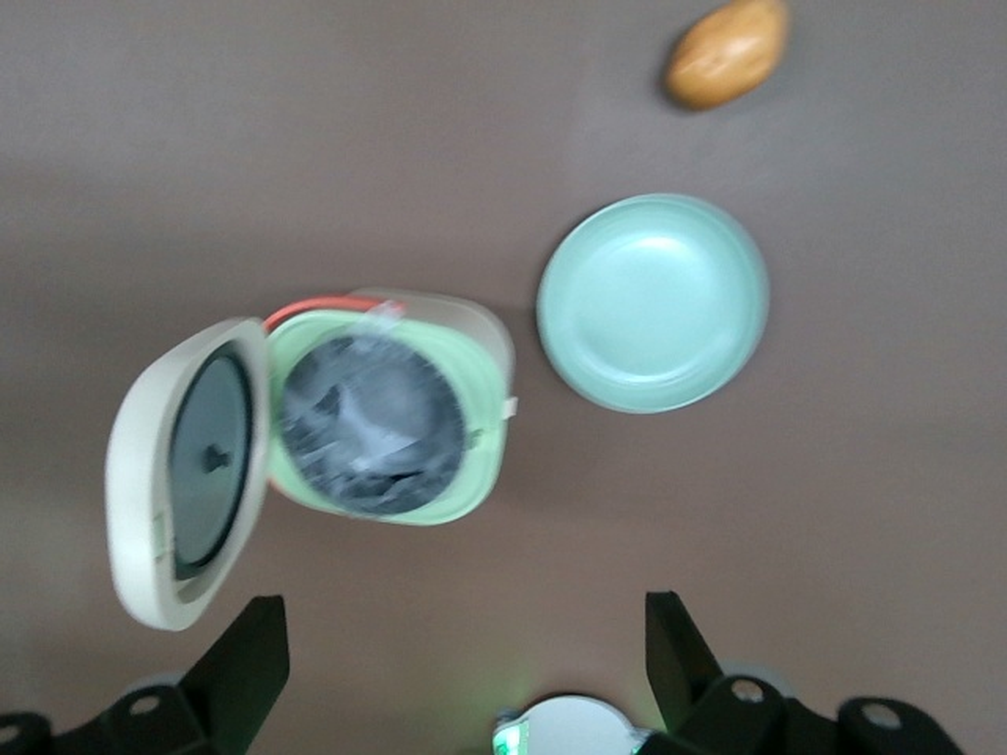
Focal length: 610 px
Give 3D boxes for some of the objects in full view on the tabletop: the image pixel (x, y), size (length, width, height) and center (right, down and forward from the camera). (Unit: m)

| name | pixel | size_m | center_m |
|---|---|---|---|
| light blue plate | [650, 304] | [0.200, 0.195, 0.021] | [0.136, -0.066, 0.563] |

